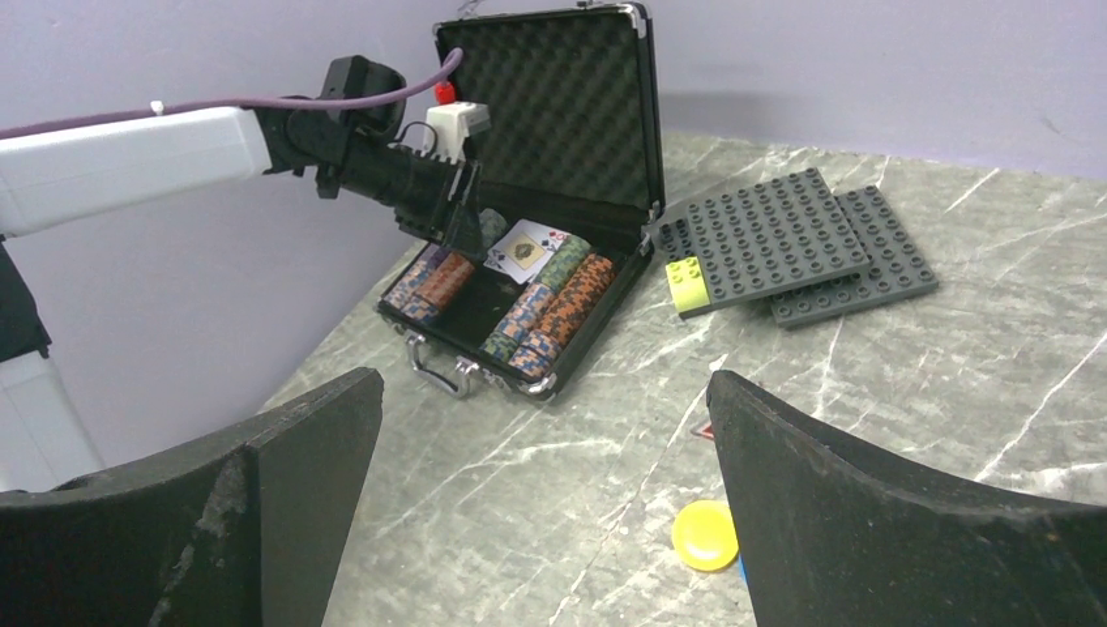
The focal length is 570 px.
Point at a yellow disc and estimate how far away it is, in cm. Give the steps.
Location: (705, 538)
Edges: (696, 501), (711, 571)
Span in pixels = √((711 − 696)² + (571 − 501)²) = 72 px
Real span ≈ 4.9 cm
Distance from the camera = focal length × real span / span in pixels = 570 × 4.9 / 72 = 38.8 cm
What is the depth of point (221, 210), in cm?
68.5
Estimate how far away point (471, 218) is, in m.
0.634
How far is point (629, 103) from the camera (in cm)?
54.5
